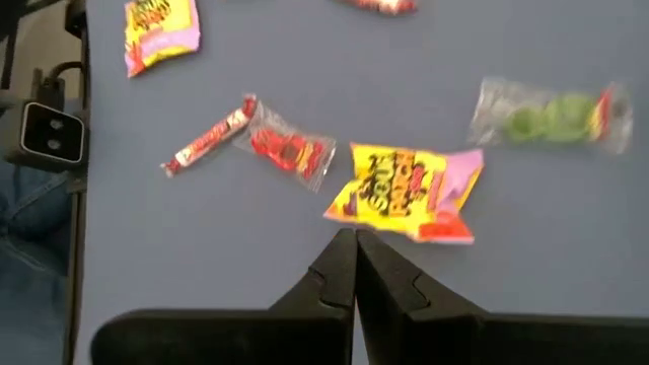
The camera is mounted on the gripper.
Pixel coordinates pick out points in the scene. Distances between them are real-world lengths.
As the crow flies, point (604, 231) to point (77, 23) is 47.3 cm.
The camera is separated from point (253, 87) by 25.1 cm.
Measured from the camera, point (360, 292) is 8.8 cm away.
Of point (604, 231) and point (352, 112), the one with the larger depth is point (352, 112).
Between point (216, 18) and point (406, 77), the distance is 17.3 cm.
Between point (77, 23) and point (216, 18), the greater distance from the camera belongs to point (77, 23).
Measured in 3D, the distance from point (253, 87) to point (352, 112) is 8.3 cm.
